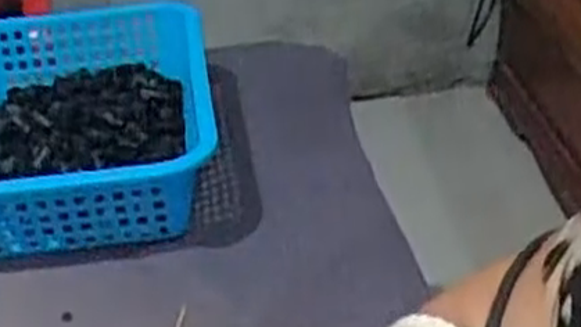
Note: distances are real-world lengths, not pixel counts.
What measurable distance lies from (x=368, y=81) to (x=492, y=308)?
4.920 ft

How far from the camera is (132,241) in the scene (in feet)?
2.282

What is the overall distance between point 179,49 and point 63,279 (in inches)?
10.60

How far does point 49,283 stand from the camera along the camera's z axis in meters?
0.664

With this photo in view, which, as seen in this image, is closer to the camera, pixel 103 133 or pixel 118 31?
pixel 103 133

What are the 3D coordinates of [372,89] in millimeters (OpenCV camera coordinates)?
(152, -138, 1843)

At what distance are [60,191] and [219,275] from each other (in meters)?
0.125

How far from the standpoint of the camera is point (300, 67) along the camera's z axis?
104.2cm

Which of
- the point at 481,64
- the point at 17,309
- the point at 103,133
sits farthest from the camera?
the point at 481,64

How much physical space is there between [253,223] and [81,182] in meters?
0.143

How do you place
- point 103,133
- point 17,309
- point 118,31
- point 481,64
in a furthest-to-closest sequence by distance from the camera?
point 481,64 > point 118,31 > point 103,133 > point 17,309

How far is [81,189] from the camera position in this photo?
64.9 centimetres

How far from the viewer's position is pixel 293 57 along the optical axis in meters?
1.023

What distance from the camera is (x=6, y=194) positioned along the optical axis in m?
0.644

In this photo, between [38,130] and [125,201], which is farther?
[38,130]

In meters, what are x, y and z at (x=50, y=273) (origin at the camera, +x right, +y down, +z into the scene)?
(-0.169, 0.078, 0.677)

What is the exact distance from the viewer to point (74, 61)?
0.897 metres

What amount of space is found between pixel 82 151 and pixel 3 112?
0.313 feet

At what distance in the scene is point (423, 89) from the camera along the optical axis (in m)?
1.938

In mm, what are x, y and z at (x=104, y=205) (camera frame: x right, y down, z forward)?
(-128, 29, 665)

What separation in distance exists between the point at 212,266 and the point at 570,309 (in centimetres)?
42.3

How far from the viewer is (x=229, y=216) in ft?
2.359

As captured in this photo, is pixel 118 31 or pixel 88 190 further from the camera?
pixel 118 31
